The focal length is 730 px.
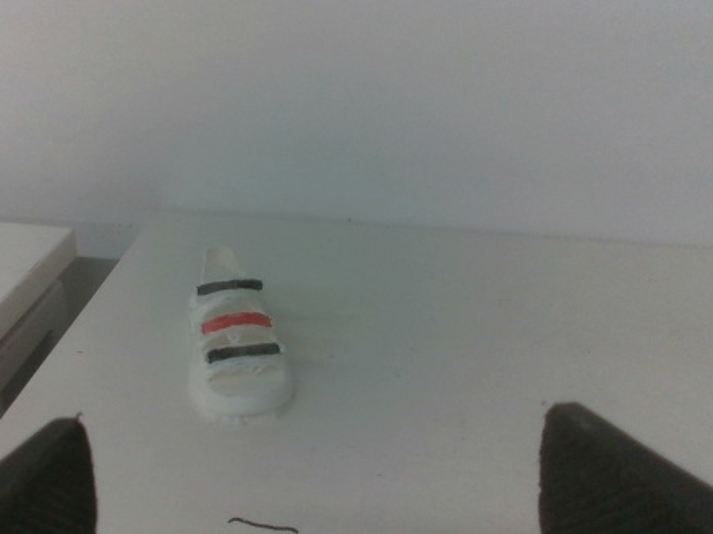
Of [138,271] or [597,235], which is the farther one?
[597,235]

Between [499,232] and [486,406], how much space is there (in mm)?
255

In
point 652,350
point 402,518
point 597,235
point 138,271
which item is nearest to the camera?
point 402,518

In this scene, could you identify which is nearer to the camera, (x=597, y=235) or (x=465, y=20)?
(x=465, y=20)

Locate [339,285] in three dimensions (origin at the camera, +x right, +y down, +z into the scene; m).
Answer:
(-0.013, 0.014, 0.546)

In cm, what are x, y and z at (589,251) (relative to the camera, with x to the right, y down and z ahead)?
(19.1, -1.2, 62.3)

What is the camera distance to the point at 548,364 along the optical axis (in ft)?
1.533

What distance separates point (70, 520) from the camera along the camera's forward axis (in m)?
0.103

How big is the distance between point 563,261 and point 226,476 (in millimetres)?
354

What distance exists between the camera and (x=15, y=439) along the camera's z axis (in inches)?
14.59

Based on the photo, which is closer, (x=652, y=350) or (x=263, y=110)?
(x=652, y=350)

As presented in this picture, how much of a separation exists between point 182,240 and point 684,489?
0.546m

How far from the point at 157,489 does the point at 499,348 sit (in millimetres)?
237

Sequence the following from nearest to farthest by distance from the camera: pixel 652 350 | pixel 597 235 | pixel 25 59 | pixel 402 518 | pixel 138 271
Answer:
pixel 402 518 → pixel 652 350 → pixel 138 271 → pixel 25 59 → pixel 597 235

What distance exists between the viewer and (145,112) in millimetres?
621

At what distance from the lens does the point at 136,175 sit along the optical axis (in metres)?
0.649

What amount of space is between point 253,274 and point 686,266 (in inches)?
13.52

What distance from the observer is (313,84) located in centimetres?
60.4

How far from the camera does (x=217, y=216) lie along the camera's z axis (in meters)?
0.651

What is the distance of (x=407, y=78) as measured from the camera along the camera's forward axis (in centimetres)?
59.9

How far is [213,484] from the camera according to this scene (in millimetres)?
352

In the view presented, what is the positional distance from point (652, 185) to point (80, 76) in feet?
1.591

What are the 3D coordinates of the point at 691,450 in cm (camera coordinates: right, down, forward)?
(17.7, 9.8, 40.4)
